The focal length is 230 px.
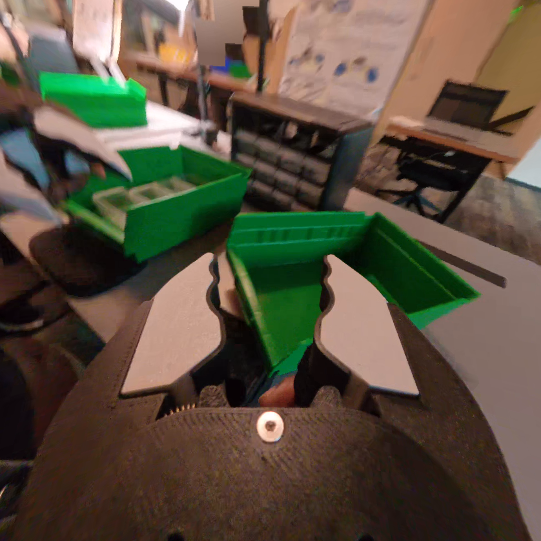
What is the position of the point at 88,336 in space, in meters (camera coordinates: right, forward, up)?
(-0.304, 0.379, -0.110)

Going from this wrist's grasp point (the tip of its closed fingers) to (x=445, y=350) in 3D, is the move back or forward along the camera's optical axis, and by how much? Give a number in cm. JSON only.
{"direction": "forward", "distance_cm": 21.0}

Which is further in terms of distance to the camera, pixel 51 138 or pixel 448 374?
pixel 51 138

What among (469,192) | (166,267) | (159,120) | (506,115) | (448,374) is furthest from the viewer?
(506,115)

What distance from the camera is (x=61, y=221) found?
18.7 centimetres

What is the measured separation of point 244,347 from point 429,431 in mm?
257

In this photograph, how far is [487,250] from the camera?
1.922 ft

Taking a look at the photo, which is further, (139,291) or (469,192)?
(469,192)

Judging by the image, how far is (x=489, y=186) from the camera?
10.492ft

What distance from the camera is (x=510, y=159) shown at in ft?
4.04

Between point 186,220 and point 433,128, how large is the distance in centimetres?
187.6

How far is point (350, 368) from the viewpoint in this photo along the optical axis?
0.07 metres

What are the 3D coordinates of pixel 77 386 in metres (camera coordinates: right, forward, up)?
(-0.052, 0.061, -0.031)

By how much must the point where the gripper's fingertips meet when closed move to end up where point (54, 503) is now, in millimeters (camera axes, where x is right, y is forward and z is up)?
(-40, -102, -52)

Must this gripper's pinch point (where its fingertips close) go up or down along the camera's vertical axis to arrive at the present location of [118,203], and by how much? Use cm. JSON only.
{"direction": "up", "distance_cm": 12.4}

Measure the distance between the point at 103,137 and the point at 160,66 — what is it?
89.39 inches

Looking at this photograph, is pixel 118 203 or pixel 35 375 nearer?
pixel 35 375

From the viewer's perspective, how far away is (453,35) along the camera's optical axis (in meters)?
4.54

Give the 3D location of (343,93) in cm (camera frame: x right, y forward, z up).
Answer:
(17.2, 53.1, 41.4)

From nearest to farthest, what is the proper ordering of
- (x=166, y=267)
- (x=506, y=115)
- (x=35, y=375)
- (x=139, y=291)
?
(x=35, y=375) → (x=139, y=291) → (x=166, y=267) → (x=506, y=115)

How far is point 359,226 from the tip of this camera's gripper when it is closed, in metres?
0.34

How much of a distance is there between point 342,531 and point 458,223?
293.8 centimetres

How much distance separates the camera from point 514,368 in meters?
0.35

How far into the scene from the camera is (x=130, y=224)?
0.30 metres

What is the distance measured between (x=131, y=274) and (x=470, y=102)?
2.67 meters

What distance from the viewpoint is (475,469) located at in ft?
0.15

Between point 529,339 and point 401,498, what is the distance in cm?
56.0
